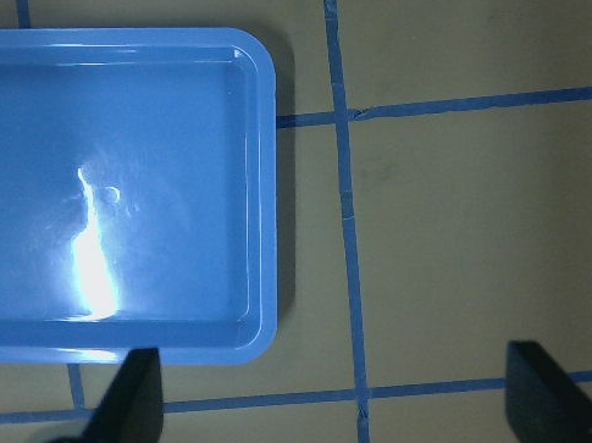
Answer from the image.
### sideways and vertical correction to aim the gripper at the tray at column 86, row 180? (Unit: cm) Number only. Positive means right and down.
[-18.0, -0.1]

